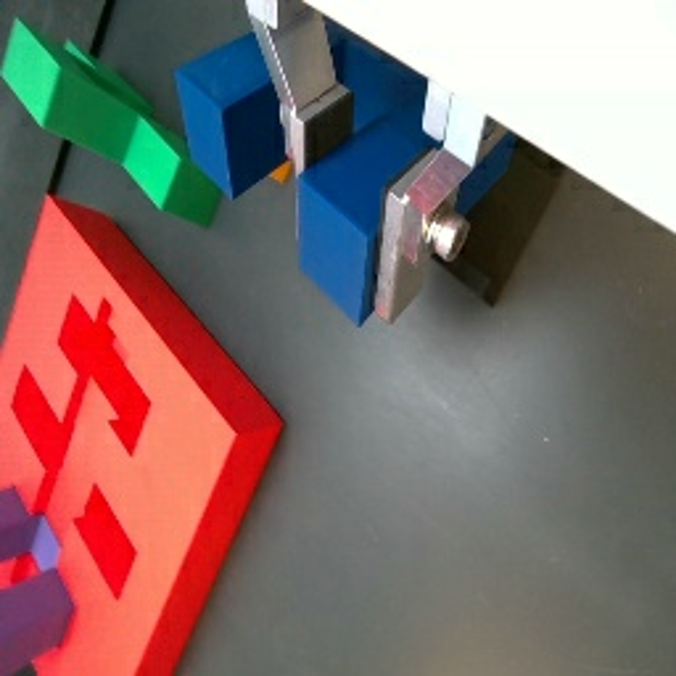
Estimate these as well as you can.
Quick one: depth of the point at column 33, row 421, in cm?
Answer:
Approx. 34.6 centimeters.
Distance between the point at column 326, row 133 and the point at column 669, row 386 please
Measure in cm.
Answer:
Approx. 17.9 centimeters.
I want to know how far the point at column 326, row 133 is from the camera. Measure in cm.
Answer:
Approx. 14.1 centimeters.
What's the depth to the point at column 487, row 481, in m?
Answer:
Approx. 0.224 meters.
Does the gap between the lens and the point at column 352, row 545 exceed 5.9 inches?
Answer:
Yes.
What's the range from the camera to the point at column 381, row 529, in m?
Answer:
Approx. 0.249 meters.
